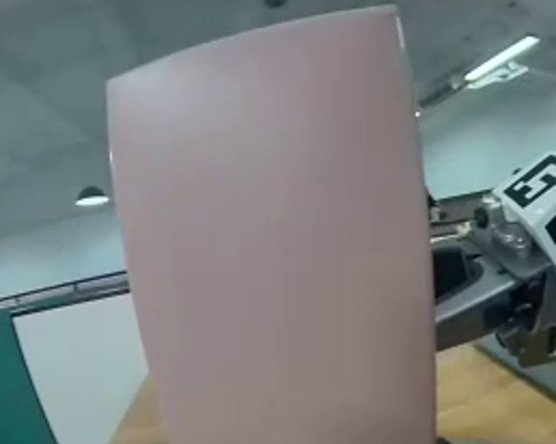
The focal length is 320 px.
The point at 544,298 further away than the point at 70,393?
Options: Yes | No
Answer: No
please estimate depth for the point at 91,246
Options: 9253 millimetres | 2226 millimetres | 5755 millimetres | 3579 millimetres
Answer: 5755 millimetres
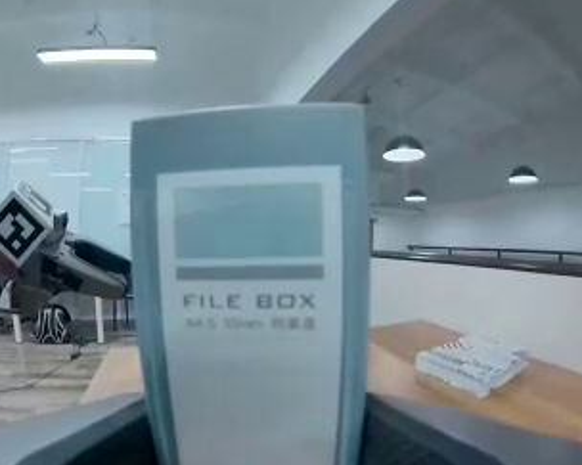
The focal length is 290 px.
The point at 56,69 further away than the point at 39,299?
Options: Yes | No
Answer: Yes
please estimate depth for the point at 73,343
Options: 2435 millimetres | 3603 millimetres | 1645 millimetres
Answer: 2435 millimetres
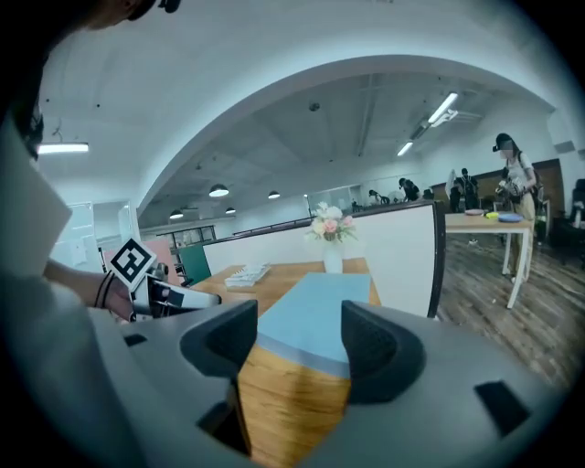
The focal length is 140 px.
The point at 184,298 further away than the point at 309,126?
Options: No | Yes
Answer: No
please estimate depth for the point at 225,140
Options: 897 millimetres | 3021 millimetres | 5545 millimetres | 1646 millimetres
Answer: 3021 millimetres
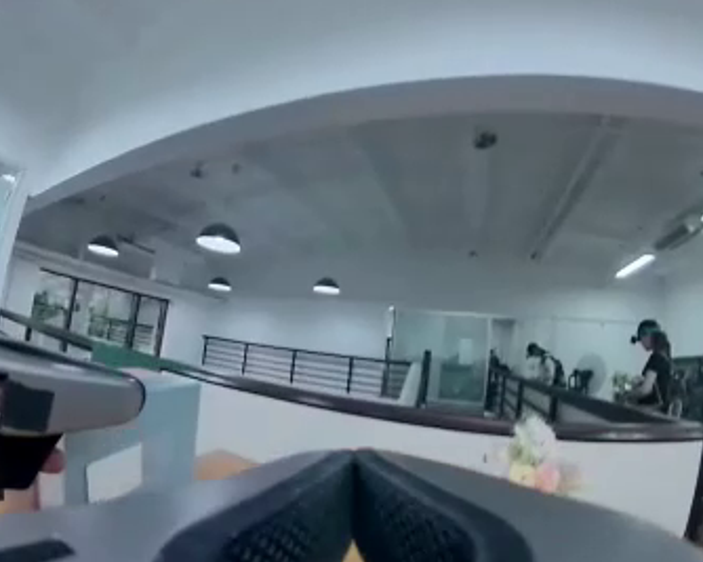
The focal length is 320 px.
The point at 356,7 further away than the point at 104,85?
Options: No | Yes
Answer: No
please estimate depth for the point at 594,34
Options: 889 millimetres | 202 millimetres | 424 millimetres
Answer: 889 millimetres
